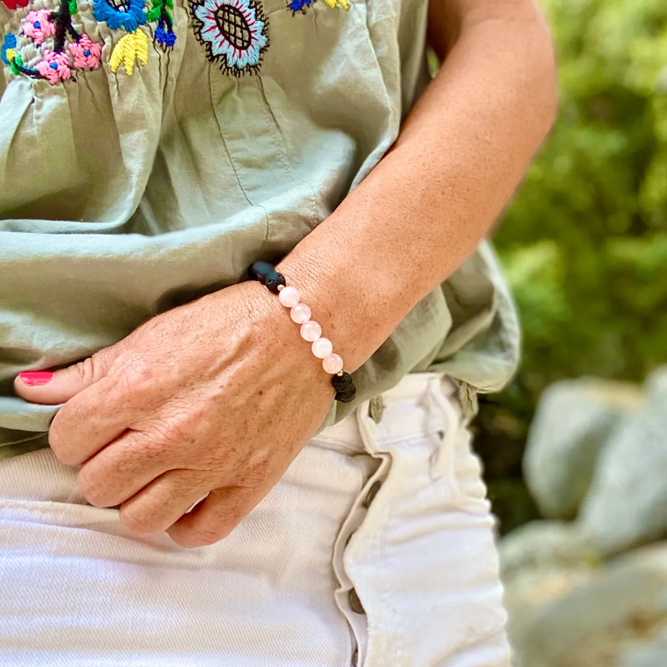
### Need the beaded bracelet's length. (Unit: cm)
6.3 centimetres

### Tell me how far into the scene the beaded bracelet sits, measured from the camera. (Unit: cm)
39.3 centimetres

